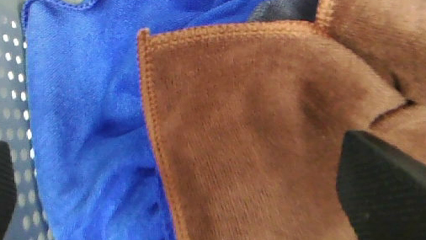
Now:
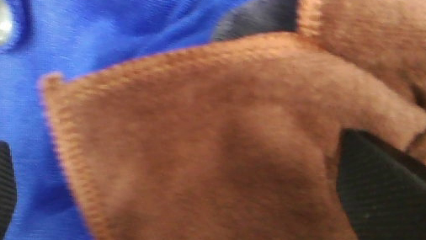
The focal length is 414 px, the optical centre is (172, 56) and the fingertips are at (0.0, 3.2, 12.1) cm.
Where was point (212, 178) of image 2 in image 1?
[237, 120]
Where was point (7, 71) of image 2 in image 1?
[80, 26]
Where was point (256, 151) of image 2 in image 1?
[272, 106]
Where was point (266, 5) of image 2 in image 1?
[294, 0]
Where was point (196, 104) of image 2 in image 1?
[234, 64]
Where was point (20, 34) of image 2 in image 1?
out of view
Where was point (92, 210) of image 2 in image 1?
[153, 128]
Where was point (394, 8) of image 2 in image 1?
[383, 14]
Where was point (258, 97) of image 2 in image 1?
[278, 65]
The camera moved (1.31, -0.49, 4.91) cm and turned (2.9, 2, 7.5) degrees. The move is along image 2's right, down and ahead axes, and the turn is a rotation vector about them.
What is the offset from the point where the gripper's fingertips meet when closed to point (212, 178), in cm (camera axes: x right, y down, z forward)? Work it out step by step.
In image 1: (237, 120)
Lens distortion: small
Corrected for the turn = (237, 120) rotated by (-2.9, -2, -7.5) degrees = (232, 133)
Disparity in y = 133 − 178 = -45 px
Pixels from centre = 133 − 56 = 77 px
Depth = (focal length × move down − pixels from centre × move ahead) ÷ disparity = (414 × (-0.49) − 77 × 4.91) ÷ (-45) = (-202.86 − 378.07) ÷ (-45) = -580.93 ÷ (-45) = 12.9 cm
Right of the camera = (x − centre x) × depth ÷ focal length = (212 − 172) × 12.9 ÷ 414 = 1.2 cm
Down from the camera = (y − centre y) × depth ÷ focal length = (178 − 56) × 12.9 ÷ 414 = 3.8 cm
Offset = (right, down, depth) − fingertips = (1.2, 3.8, 12.9) − (0.0, 3.2, 12.1) = (1.2, 0.6, 0.8) cm
If I closed now, would that point be between the fingertips? maybe
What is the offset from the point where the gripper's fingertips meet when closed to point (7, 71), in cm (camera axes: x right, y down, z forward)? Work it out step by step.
In image 1: (80, 26)
Lens distortion: small
Corrected for the turn = (80, 26) rotated by (-2.9, -2, -7.5) degrees = (63, 60)
Disparity in x = 63 − 7 = 56 px
Pixels from centre = 63 − 172 = -109 px
Depth = (focal length × move right − pixels from centre × move ahead) ÷ disparity = (414 × 1.31 − (-109) × 4.91) ÷ 56 = (542.34 − (-535.19)) ÷ 56 = 1077.53 ÷ 56 = 19.2 cm
Right of the camera = (x − centre x) × depth ÷ focal length = (7 − 172) × 19.2 ÷ 414 = -7.7 cm
Down from the camera = (y − centre y) × depth ÷ focal length = (71 − 56) × 19.2 ÷ 414 = 0.7 cm
Offset = (right, down, depth) − fingertips = (-7.7, 0.7, 19.2) − (0.0, 3.2, 12.1) = (-7.7, -2.5, 7.1) cm
If I closed now, would that point be between the fingertips? no
